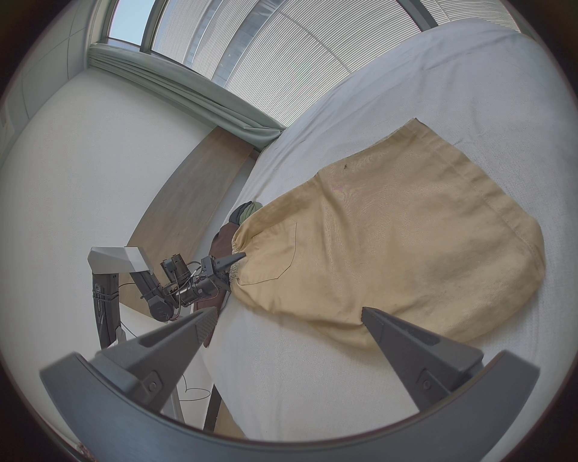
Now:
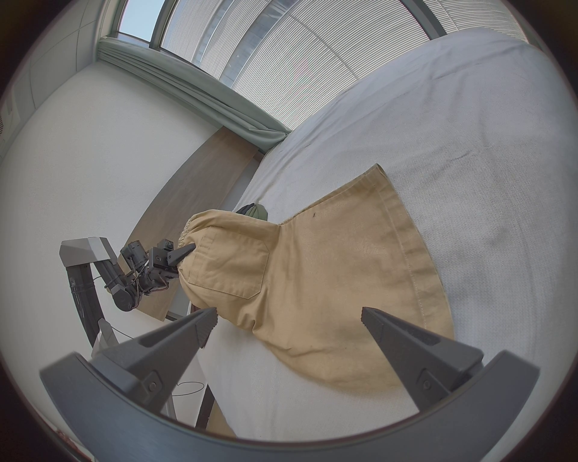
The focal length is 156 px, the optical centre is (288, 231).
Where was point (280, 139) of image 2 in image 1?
[275, 136]
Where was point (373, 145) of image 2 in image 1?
[368, 136]
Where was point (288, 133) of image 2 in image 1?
[283, 129]
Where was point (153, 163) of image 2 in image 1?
[150, 166]
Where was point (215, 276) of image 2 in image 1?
moved
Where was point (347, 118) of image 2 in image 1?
[341, 111]
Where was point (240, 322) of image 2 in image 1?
moved
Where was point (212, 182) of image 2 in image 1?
[209, 182]
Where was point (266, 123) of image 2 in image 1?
[260, 120]
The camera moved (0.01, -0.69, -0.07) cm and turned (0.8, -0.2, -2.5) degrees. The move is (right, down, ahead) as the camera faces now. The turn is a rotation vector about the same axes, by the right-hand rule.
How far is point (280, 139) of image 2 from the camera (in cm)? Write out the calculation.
Match in image 1: (275, 136)
Lens distortion: too large to triangulate
Estimated depth ~ 113.0 cm
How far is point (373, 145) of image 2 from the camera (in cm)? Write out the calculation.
Match in image 1: (368, 136)
Lens distortion: too large to triangulate
Estimated depth ~ 25.8 cm
